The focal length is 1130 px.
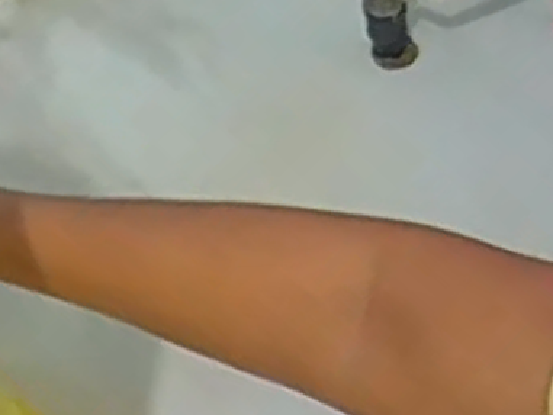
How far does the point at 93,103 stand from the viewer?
29.78 inches

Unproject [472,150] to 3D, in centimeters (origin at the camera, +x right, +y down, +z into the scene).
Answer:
(12.8, -3.7, 73.1)

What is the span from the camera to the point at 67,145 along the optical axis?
73.7cm

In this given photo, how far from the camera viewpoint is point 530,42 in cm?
74.7

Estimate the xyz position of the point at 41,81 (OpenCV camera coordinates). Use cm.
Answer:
(-15.4, -8.4, 77.3)

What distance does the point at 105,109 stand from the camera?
753mm

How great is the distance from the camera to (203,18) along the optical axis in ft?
2.588

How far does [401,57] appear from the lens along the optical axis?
0.762 metres

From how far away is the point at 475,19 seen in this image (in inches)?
30.39

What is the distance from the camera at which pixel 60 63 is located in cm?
77.8

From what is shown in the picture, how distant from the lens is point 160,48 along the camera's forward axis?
777 millimetres
